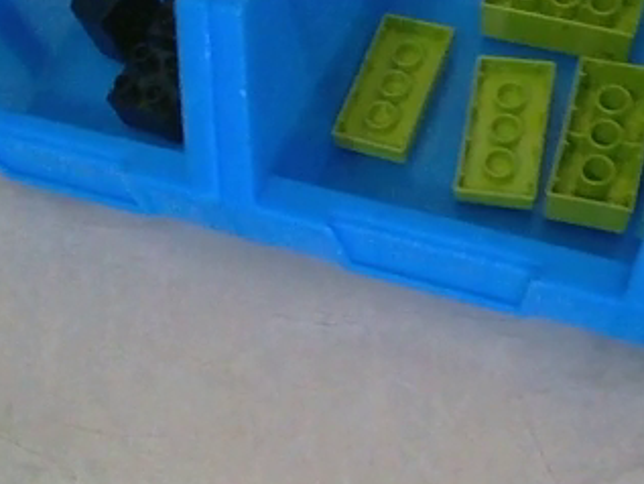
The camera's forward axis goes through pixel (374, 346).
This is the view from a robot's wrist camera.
In millimeters, what is the displacement from the camera's optical center to the sorted legos? Use the axes x right, y down, z forward.
(53, -89, 325)
